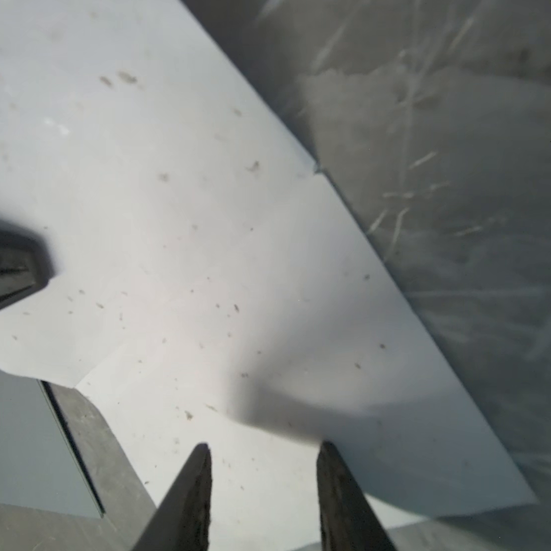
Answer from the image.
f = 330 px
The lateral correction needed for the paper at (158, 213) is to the left.
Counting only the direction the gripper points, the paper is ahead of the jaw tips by one inch.
